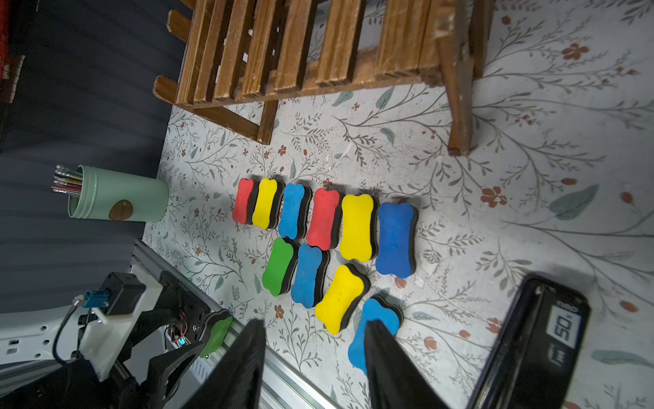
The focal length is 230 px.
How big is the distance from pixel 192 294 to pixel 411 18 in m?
0.526

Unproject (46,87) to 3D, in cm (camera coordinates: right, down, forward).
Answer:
(-57.3, -22.4, 48.5)

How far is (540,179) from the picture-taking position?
0.642 feet

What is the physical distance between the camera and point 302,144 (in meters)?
0.354

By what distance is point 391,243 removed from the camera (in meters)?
0.238

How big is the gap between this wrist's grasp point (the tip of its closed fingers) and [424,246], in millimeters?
182

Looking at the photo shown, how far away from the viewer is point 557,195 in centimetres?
18.9

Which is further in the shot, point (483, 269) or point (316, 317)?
point (316, 317)

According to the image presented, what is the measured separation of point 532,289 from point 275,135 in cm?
35.9

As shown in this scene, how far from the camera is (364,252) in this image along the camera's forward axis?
0.837ft

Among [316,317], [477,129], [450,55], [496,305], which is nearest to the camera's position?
[450,55]

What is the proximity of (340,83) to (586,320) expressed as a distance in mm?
214

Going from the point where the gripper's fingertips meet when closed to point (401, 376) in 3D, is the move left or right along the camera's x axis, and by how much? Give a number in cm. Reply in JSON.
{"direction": "right", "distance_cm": 2.3}

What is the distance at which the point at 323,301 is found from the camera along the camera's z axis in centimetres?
27.3

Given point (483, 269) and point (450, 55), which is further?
point (483, 269)

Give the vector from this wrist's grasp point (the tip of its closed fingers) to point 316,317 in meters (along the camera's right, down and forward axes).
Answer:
(0.000, 0.080, 0.180)

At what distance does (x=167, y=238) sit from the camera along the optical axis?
562 mm

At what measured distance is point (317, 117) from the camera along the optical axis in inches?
13.52

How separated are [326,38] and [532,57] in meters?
0.201

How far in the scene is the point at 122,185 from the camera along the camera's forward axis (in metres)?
0.509

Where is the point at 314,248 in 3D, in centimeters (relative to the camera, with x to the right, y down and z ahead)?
(-0.3, 5.7, 29.2)

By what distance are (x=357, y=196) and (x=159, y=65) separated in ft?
2.263

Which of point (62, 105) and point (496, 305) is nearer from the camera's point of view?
point (496, 305)

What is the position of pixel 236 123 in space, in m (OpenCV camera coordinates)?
(-0.122, -0.108, 0.347)

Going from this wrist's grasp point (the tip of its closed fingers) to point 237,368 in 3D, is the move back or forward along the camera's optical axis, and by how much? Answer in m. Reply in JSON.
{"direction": "back", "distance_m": 0.028}

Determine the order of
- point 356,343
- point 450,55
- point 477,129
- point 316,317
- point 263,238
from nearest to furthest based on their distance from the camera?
point 450,55
point 477,129
point 356,343
point 316,317
point 263,238

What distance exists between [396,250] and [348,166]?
0.393ft
